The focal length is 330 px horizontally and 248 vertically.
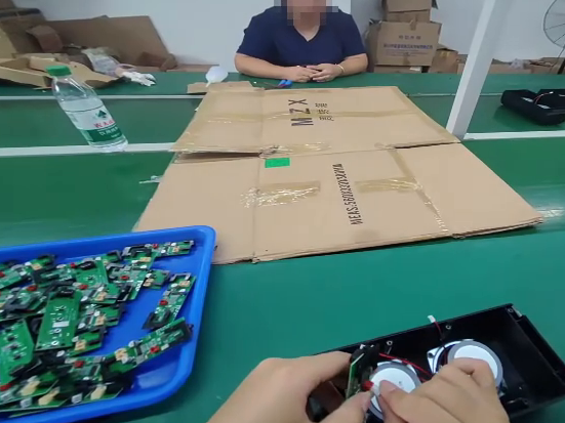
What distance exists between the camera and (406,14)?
230.7 centimetres

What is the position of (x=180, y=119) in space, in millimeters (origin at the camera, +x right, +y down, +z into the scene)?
(-307, -386, 1089)

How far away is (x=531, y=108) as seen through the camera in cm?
82.2

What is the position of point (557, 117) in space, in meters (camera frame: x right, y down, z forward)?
(0.850, -0.380, 0.792)

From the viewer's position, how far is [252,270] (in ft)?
1.614

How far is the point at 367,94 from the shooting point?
1001mm

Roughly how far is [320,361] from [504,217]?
17.21 inches

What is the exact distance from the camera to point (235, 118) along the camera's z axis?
2.902ft

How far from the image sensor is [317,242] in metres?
0.506

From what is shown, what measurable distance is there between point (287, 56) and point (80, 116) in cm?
88.1

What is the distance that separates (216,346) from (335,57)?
1.369 meters

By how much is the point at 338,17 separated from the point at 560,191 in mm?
1205

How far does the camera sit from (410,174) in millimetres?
606

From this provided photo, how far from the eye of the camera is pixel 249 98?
1016 mm

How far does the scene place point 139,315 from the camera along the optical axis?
1.509ft

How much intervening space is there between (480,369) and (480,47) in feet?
2.302

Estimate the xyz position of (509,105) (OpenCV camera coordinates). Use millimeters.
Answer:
(772, -481, 913)

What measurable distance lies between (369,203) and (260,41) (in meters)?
1.151
